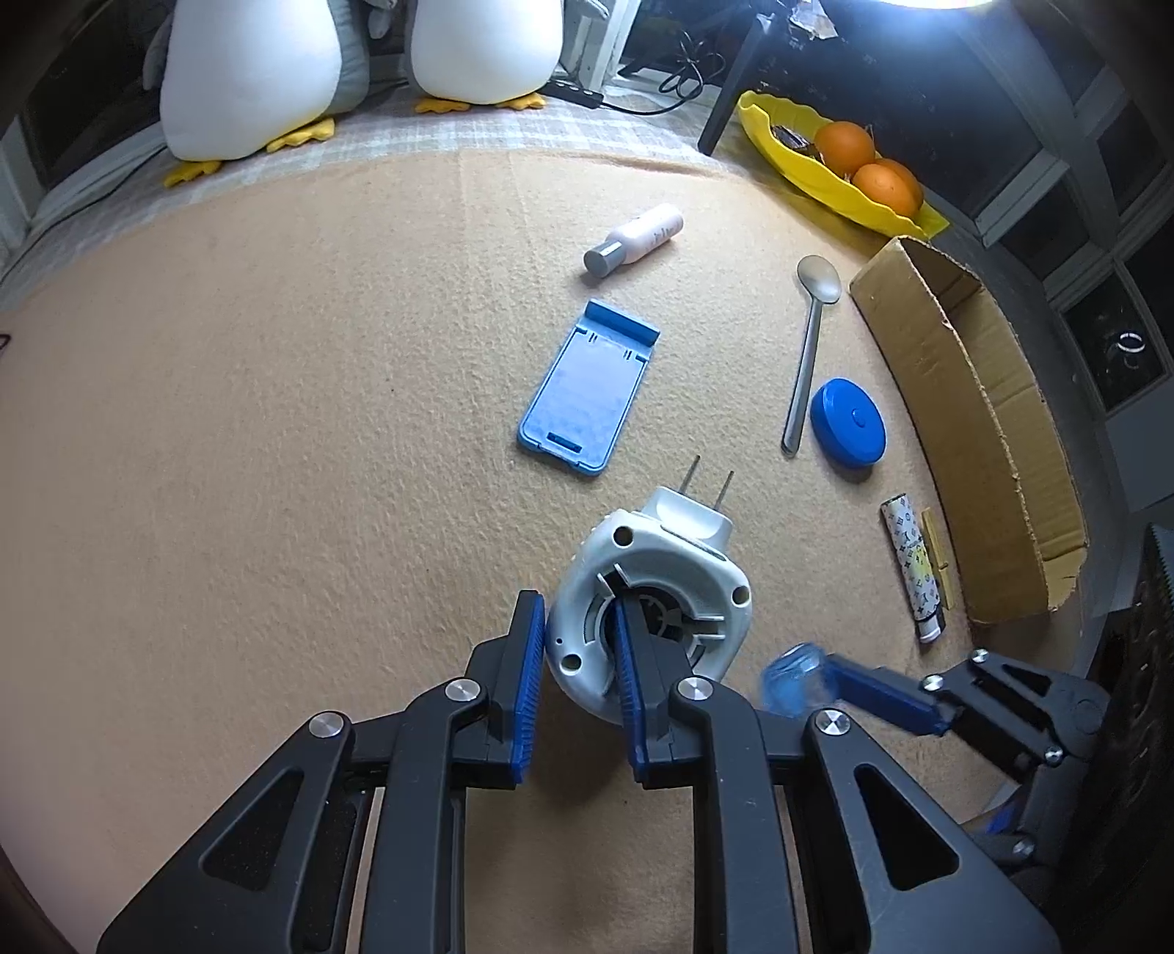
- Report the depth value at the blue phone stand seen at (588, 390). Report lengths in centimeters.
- Close to 18.0 cm.
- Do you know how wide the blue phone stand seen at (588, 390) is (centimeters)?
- 3.7 cm wide.
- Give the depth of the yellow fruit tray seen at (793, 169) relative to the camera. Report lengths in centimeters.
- It's roughly 27.3 cm from the lens.
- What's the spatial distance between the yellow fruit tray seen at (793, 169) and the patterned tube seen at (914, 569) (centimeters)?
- ~31.8 cm
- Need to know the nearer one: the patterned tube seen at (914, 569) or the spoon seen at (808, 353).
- Pretty sure it's the patterned tube.
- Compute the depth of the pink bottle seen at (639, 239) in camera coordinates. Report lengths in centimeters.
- 20.3 cm from the camera.
